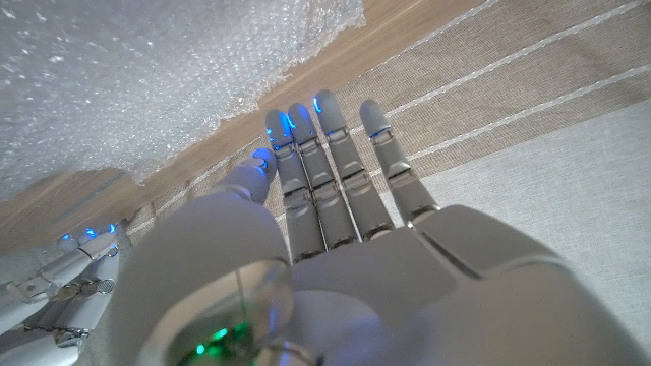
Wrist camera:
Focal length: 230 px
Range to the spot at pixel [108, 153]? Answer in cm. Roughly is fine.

roughly 32 centimetres

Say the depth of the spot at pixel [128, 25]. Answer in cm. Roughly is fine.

roughly 16 centimetres

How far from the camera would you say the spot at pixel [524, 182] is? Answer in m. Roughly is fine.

roughly 0.50 metres

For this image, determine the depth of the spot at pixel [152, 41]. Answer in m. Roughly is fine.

roughly 0.18 metres

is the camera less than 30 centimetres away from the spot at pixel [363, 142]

no

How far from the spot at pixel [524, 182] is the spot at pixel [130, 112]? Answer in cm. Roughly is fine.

roughly 71 centimetres

